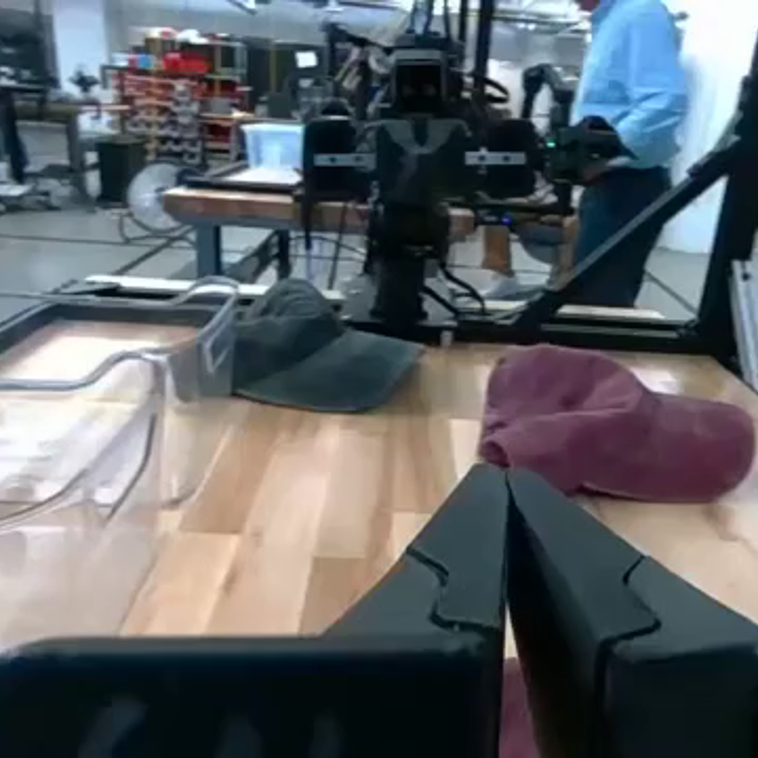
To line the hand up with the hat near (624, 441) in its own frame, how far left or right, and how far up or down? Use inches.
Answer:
right by 4.1, down by 5.4
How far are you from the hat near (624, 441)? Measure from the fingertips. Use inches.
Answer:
14.5
